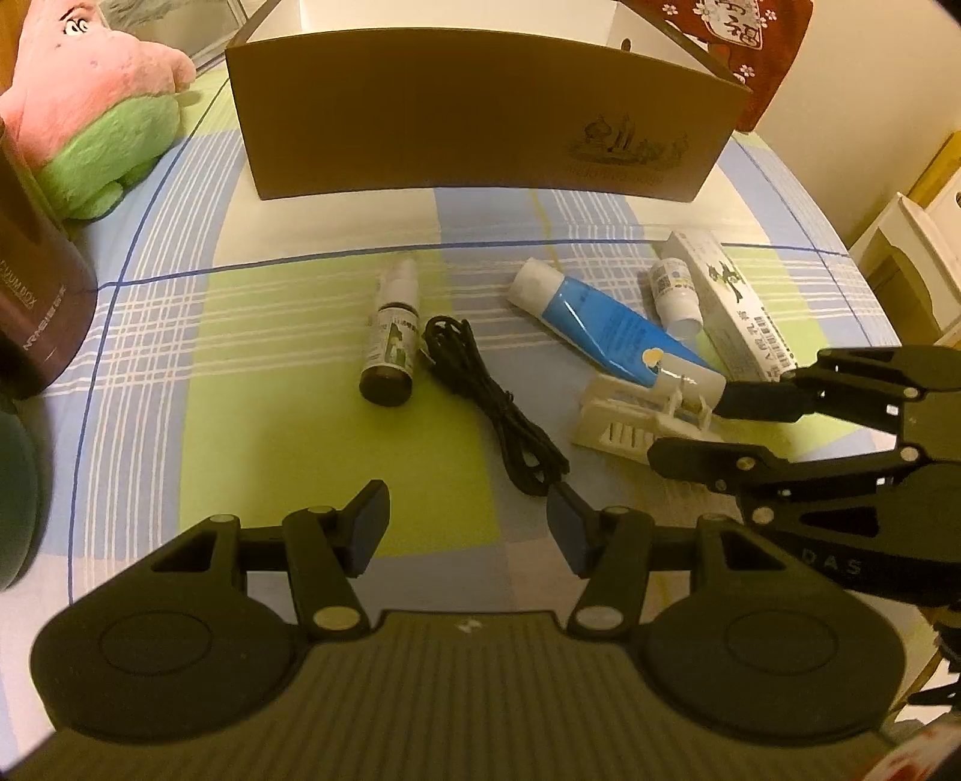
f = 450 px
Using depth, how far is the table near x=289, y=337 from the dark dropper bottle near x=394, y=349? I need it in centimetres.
It comes to 6.6 cm.
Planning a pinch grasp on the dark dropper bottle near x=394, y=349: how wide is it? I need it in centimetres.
My estimate is 2.4 cm.
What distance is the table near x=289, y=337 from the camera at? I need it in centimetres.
Looks like 22.4 cm.
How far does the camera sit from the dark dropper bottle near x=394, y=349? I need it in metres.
0.200 m from the camera.
